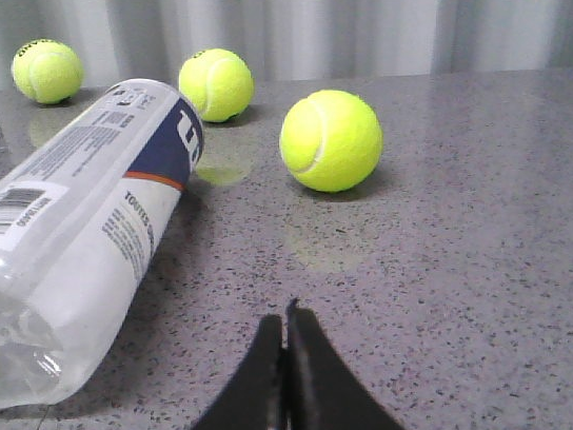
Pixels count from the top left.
The depth at the spot at (539, 328) is 22.6 centimetres.
Going straight from the tennis can at (76, 228) to the spot at (23, 217) covers 1.8 centimetres.
Measured point to point, the spot at (208, 105) and the spot at (539, 328) are 32.5 centimetres apart.
From the spot at (565, 238) to the spot at (366, 179) it is 12.8 centimetres.
In the real scene, the spot at (372, 409) and the spot at (432, 405) are separated by 13.0 centimetres, point to point.
Checking the spot at (565, 238) against the spot at (23, 217), the farther from the camera turns out to be the spot at (565, 238).
In the comparison between the spot at (366, 179) and the tennis can at (76, 228), the closer to the camera is the tennis can at (76, 228).
Of the two, the spot at (208, 105) and the spot at (372, 409), the one nearest the camera is the spot at (372, 409).
